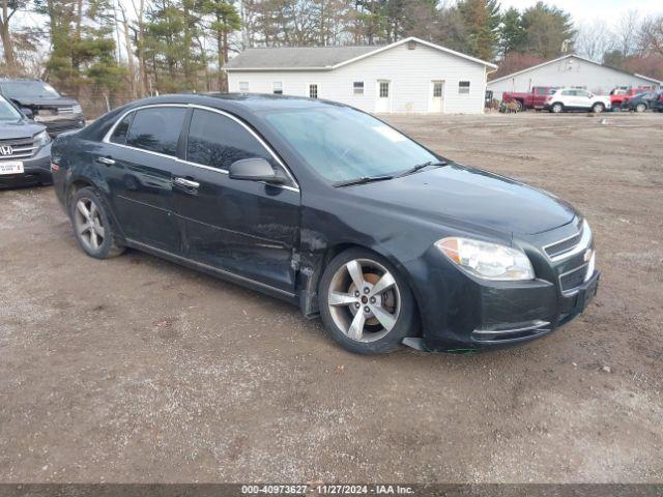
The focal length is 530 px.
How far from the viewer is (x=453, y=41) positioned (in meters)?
55.1

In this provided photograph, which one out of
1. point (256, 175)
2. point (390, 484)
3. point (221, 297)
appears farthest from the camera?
point (221, 297)

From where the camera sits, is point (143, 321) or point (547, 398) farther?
point (143, 321)

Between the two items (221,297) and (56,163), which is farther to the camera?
(56,163)

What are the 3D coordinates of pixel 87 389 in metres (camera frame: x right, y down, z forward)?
(-1.39, 0.81, 3.05)

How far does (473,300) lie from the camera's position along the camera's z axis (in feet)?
9.59

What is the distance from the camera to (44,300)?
4.31 metres

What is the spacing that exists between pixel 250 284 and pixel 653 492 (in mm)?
2691

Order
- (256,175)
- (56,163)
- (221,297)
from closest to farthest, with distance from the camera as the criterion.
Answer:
(256,175) < (221,297) < (56,163)

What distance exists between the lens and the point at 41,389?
3.04 metres

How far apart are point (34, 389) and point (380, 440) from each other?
6.49 feet

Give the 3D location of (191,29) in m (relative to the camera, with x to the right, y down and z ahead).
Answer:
(-10.19, -15.90, 38.78)

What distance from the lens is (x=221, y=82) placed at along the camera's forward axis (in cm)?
4138

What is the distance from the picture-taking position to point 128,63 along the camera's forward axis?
124 feet

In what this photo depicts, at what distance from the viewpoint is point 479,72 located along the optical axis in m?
34.5

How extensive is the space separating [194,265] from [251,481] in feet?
7.39

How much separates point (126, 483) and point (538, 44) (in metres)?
72.0

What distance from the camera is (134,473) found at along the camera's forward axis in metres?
2.42

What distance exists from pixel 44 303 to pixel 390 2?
5776 centimetres

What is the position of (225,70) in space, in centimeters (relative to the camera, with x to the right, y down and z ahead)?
(-740, -1237, 3722)

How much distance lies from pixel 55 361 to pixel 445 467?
8.02 ft

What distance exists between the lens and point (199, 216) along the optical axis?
408cm
